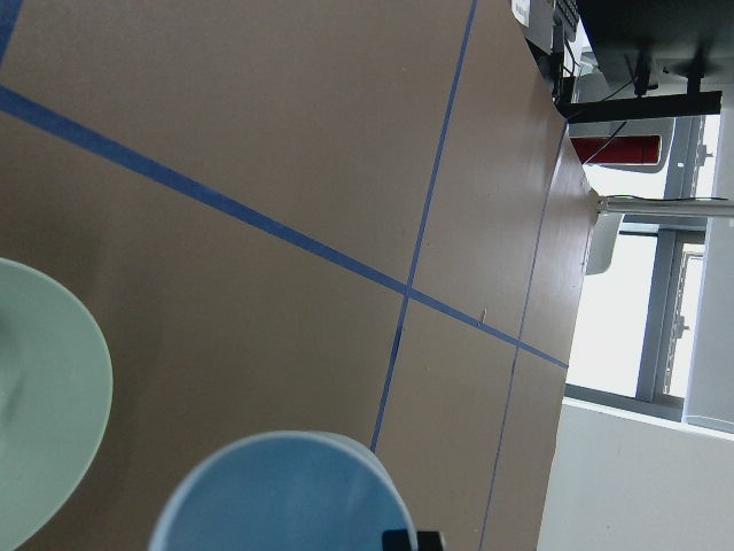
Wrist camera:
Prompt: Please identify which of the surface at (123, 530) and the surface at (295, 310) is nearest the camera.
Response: surface at (123, 530)

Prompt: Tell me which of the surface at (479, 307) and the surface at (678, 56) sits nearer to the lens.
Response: surface at (479, 307)

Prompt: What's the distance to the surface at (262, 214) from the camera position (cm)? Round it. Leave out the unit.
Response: 36

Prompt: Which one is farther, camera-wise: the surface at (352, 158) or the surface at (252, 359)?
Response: surface at (352, 158)

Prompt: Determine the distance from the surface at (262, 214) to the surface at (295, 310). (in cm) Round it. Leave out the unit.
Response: 8

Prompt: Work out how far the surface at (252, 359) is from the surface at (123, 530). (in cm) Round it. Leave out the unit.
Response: 12

